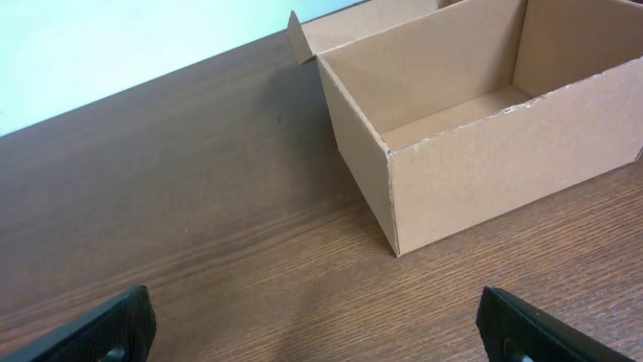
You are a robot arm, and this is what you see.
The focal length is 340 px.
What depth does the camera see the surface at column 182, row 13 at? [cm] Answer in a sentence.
In this image, the depth of the surface at column 182, row 13 is roughly 52.0 centimetres.
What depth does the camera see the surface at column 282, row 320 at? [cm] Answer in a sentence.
In this image, the depth of the surface at column 282, row 320 is roughly 23.6 centimetres.
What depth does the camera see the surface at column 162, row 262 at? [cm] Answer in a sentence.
In this image, the depth of the surface at column 162, row 262 is roughly 29.4 centimetres.
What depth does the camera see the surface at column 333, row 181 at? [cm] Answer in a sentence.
In this image, the depth of the surface at column 333, row 181 is roughly 31.2 centimetres.
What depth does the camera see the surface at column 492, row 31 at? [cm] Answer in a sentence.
In this image, the depth of the surface at column 492, row 31 is roughly 30.0 centimetres.
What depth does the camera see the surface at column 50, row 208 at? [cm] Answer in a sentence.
In this image, the depth of the surface at column 50, row 208 is roughly 38.3 centimetres.
